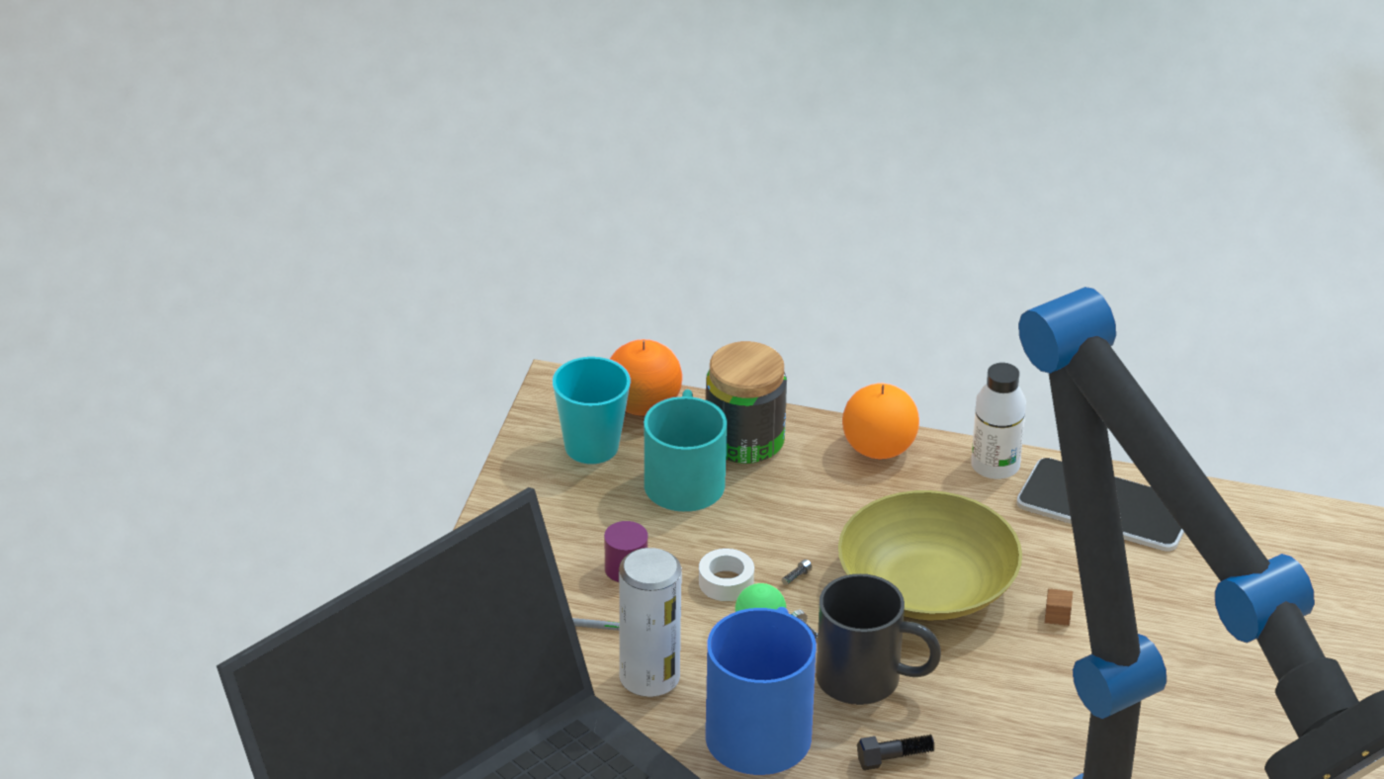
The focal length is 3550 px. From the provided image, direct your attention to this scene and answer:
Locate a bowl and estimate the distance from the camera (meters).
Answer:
(933, 551), 3.240 meters

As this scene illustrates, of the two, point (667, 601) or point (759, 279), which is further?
point (759, 279)

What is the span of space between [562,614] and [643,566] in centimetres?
8.3

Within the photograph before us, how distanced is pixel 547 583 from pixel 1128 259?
6.865ft

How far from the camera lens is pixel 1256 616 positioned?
2.692 m

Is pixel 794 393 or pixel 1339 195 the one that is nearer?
pixel 794 393

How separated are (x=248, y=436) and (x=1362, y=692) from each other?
193.2 centimetres

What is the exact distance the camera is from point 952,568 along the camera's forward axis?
3.222 meters

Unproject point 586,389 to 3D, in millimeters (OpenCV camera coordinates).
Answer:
(-99, 0, 3347)

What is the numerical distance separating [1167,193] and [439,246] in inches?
41.05

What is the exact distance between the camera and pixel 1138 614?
3184mm

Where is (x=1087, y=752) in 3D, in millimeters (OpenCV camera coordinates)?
(326, 299, 2922)

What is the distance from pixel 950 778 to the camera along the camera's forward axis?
9.916 feet

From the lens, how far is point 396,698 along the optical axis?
2945 mm

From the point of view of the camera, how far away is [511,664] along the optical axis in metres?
3.017

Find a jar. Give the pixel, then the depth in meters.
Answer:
[749,398], 3.287 meters

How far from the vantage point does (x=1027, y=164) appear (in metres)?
5.130

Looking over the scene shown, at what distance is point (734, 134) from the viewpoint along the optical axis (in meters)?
5.179

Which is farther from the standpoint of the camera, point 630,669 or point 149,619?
point 149,619
